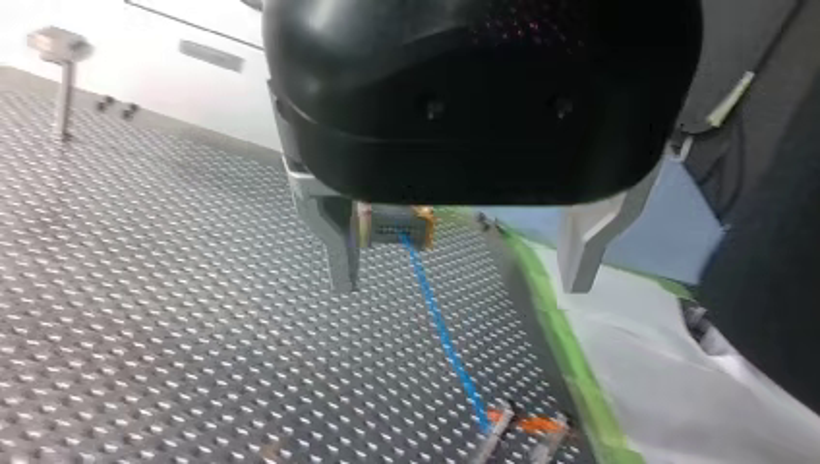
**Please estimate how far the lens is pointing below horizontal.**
23 degrees

